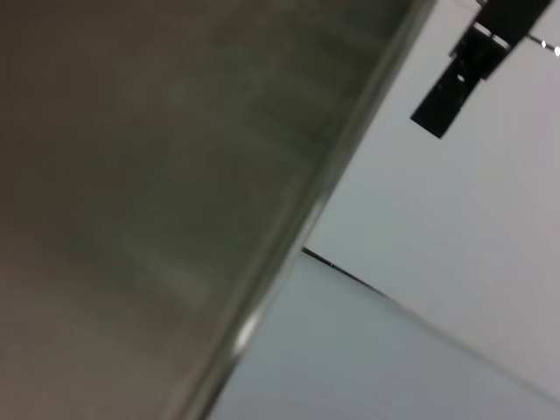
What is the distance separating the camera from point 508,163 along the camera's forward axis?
0.708 metres

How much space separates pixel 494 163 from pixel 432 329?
0.273 m

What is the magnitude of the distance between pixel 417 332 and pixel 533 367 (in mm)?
174

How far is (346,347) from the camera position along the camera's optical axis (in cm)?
70.8

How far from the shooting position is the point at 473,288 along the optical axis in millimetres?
782

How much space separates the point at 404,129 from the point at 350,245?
0.200m

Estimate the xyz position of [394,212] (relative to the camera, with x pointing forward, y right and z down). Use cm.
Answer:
(78.4, 16.0, 0.1)

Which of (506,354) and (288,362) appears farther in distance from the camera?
(506,354)

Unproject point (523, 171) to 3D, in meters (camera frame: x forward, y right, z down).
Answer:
(0.705, 0.313, -0.052)

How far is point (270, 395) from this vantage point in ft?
1.937

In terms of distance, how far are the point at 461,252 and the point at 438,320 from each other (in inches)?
4.74

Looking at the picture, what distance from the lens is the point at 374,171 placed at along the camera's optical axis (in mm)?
774

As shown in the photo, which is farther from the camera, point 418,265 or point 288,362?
point 418,265

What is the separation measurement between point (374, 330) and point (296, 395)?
201 mm

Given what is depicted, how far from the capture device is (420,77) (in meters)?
0.709

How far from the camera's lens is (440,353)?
78.2 centimetres

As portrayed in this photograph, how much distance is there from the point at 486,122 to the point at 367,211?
0.680ft

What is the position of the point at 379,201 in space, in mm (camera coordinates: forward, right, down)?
(787, 139, -14)

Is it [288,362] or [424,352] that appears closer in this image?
[288,362]

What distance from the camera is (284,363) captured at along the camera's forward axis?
639 mm

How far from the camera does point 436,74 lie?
70.0 cm
